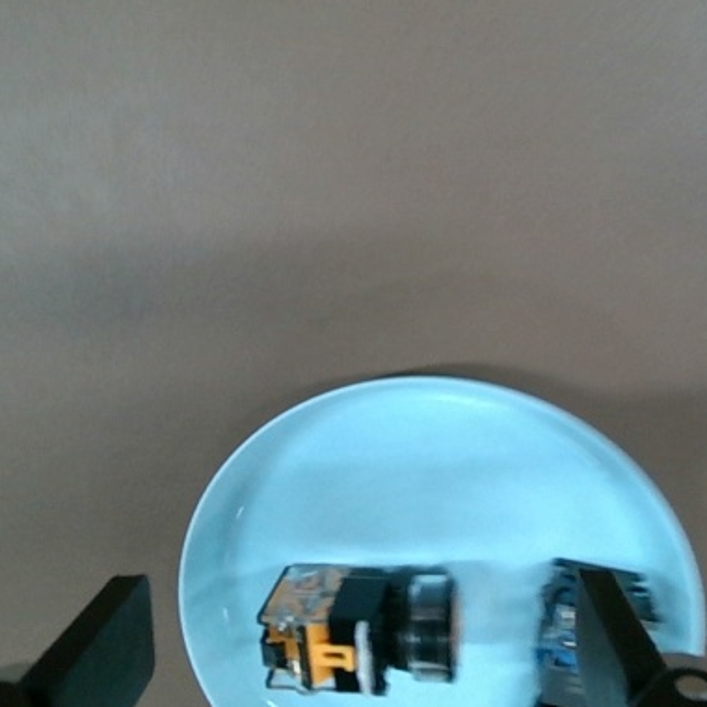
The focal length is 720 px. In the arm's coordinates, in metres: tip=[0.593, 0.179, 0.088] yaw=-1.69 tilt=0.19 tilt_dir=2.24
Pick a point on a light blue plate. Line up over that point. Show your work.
Light blue plate: pixel (475, 479)
Where the gripper would land: (419, 432)
Error right in the picture ≈ 0.019 m
Error up in the picture ≈ -0.017 m
Picture right, in the arm's axes = (cos(yaw), sin(yaw)) = (cos(-1.69), sin(-1.69)) = (-0.119, -0.993)
Picture up, in the arm's axes = (-sin(yaw), cos(yaw)) = (0.993, -0.119)
Move = error right * picture right + error up * picture up = 0.019 * (-0.119, -0.993) + (-0.017) * (0.993, -0.119) = (-0.019, -0.017) m
Target = tip + move = (0.593, 0.179) + (-0.019, -0.017) = (0.574, 0.162) m
Distance to move = sqrt((-0.019)^2 + (-0.017)^2) = 0.025 m
Lined up before moving (within 0.02 m)? 0.025 >= 0.02, so no
